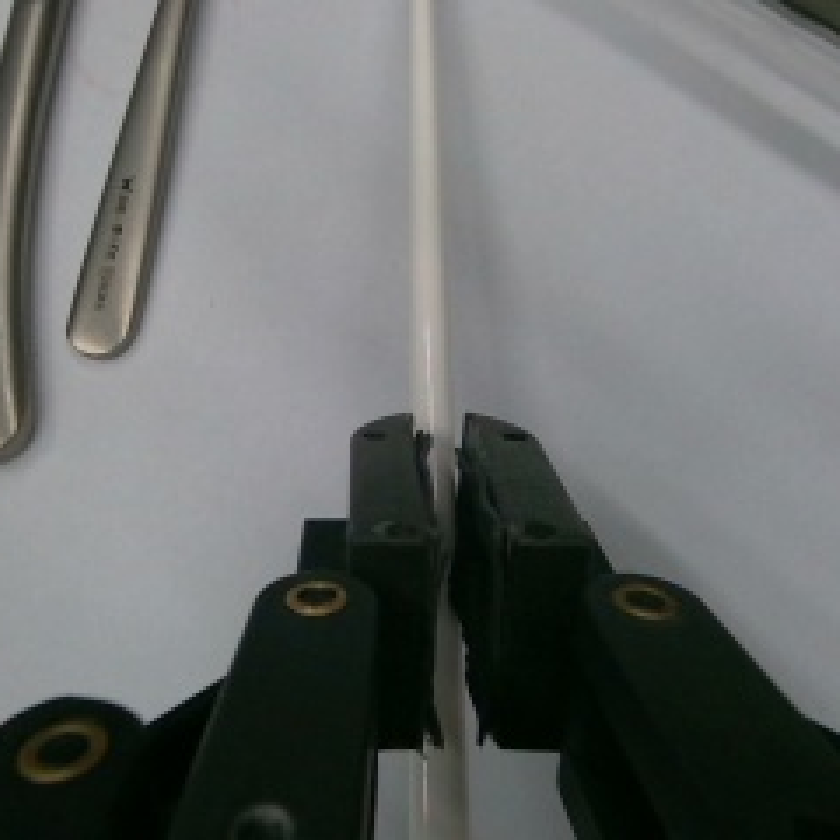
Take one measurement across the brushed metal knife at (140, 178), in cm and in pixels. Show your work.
True span ~ 1.2 cm
Opposite edges: (110, 171), (164, 184)
Span in pixels = sqrt((164 - 110)**2 + (184 - 171)**2) = 56 px
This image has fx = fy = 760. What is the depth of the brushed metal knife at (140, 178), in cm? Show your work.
Depth = focal length * true span / span in pixels = 760 * 1.2 / 56 = 16.3 cm
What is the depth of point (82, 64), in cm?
17.0
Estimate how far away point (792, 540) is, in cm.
12.6
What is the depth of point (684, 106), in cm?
15.6
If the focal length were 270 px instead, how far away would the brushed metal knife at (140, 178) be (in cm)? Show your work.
Depth = focal length * true span / span in pixels = 270 * 1.2 / 56 = 5.8 cm
